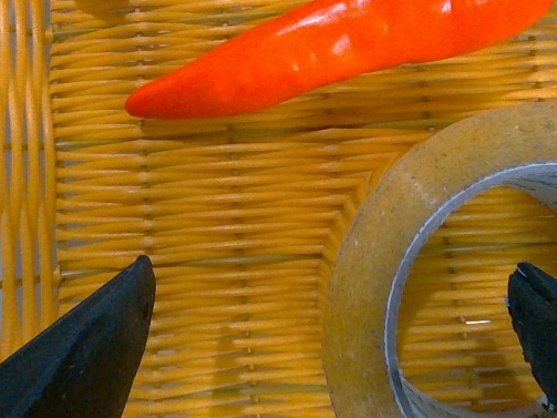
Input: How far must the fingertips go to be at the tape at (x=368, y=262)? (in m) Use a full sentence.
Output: Right now, the tape at (x=368, y=262) is 0.010 m from the gripper tips.
